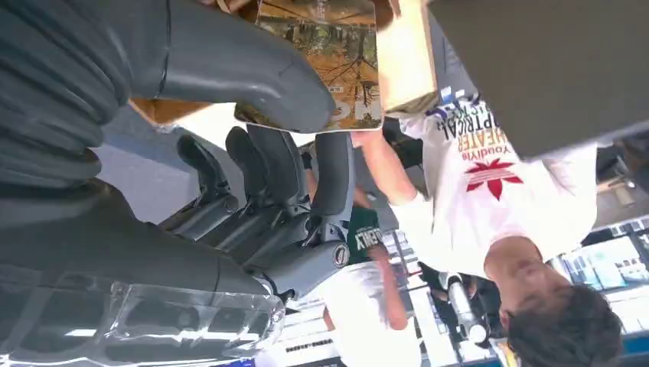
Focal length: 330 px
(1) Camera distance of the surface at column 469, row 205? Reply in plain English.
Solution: About 79.0 cm.
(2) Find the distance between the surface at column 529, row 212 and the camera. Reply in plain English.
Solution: It's about 74.7 cm away.
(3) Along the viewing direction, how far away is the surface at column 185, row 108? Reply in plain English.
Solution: It's roughly 24.7 cm from the lens.
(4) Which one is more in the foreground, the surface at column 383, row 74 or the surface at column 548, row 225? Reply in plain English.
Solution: The closer one is the surface at column 383, row 74.
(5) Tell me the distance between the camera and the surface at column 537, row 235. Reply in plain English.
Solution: Close to 74.7 cm.
